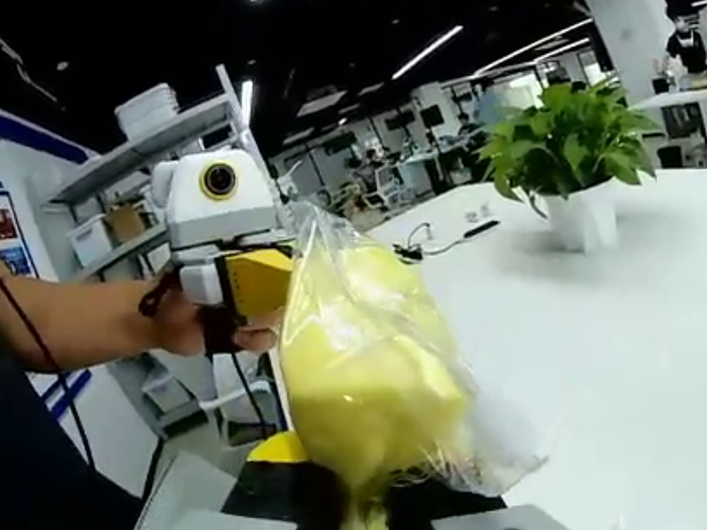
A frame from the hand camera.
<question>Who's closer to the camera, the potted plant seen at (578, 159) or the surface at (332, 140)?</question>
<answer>The potted plant seen at (578, 159) is in front.</answer>
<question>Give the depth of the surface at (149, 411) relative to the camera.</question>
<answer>It's roughly 2.12 meters from the lens.</answer>
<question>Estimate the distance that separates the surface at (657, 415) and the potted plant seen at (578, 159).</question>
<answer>It's about 0.38 meters.</answer>
